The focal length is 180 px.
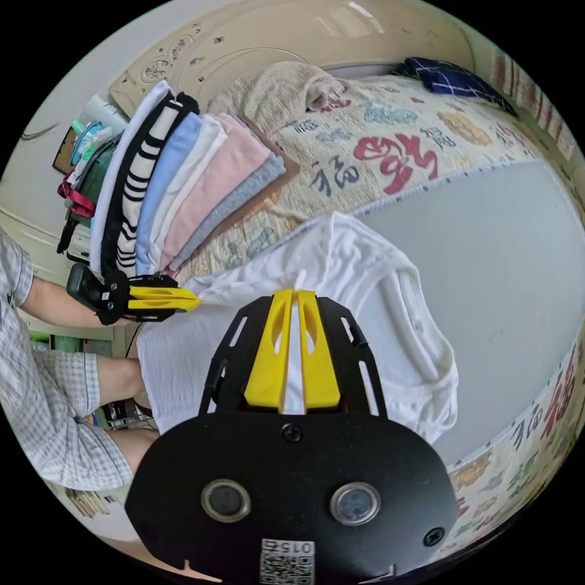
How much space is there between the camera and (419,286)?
0.202 meters

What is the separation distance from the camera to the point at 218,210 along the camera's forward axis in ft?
1.079

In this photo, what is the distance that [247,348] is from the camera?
0.076 metres

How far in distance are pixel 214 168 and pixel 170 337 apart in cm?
38.5

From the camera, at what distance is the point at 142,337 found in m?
0.420

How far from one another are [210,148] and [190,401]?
1.686ft

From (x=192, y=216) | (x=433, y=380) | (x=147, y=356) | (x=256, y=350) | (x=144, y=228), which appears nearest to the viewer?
(x=256, y=350)

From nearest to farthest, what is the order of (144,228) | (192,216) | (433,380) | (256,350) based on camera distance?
(256,350) → (433,380) → (144,228) → (192,216)

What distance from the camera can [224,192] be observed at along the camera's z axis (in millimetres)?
303

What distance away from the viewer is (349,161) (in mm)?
302

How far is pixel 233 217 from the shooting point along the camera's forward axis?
37.0cm

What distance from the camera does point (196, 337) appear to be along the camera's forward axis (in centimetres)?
33.7

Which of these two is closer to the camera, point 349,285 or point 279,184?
point 349,285

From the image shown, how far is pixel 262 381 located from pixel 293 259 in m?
0.242

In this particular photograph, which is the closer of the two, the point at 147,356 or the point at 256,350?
the point at 256,350

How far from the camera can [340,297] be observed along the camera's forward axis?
24.6cm

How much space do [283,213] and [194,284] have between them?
0.255 metres

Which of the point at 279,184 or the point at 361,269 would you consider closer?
the point at 361,269

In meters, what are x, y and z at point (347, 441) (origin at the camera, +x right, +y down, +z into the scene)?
(0.016, 0.044, 0.040)

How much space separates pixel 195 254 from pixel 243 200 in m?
0.193

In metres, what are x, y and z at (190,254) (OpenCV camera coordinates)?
(-0.270, -0.101, 0.422)

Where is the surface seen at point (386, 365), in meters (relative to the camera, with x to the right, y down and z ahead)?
(0.124, 0.096, 0.205)

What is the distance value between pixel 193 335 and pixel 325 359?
357mm
